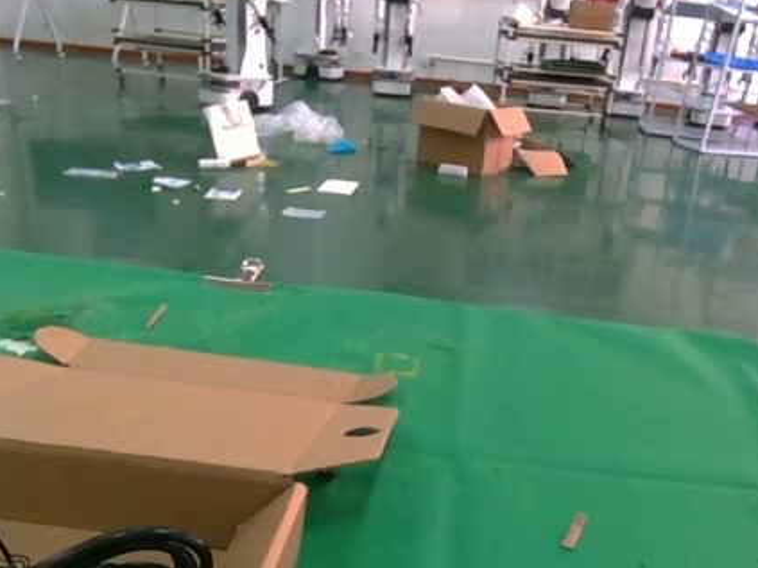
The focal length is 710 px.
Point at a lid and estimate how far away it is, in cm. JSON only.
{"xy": [74, 350], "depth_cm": 58.5}
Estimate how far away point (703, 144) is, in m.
4.88
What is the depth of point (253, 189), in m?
3.67
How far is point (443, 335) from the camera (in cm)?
68.0
